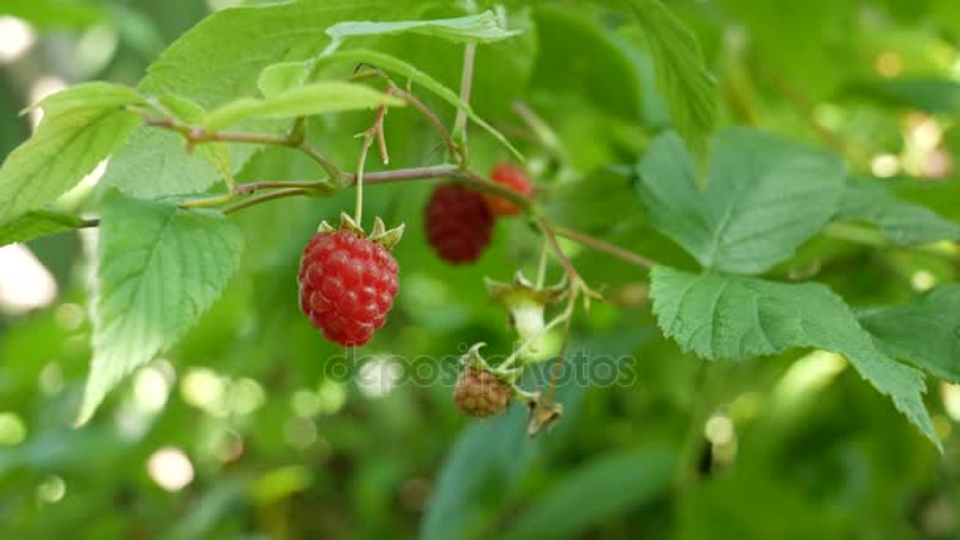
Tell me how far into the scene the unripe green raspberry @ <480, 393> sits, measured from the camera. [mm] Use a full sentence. Looking through the camera, the unripe green raspberry @ <480, 393> is about 289 mm away.
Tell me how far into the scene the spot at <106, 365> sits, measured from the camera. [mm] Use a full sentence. Looking through the camera, the spot at <106, 365> is about 244 mm away.
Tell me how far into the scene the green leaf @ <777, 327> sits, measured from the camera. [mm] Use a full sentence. Looking through the camera, the green leaf @ <777, 327> is about 267 mm away.
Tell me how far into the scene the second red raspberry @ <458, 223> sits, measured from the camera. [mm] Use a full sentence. Looking through the camera, the second red raspberry @ <458, 223> is about 353 mm away.
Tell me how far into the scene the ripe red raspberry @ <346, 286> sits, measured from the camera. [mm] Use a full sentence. Looking through the camera, the ripe red raspberry @ <346, 286> is about 270 mm away.
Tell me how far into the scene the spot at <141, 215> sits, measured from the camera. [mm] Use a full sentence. Looking through the camera, the spot at <141, 215> is about 257 mm away.
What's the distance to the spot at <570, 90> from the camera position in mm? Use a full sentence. The range from the camera to the spot at <570, 90> is 399 mm.
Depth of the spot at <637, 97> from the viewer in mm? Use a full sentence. The spot at <637, 97> is at a depth of 394 mm.
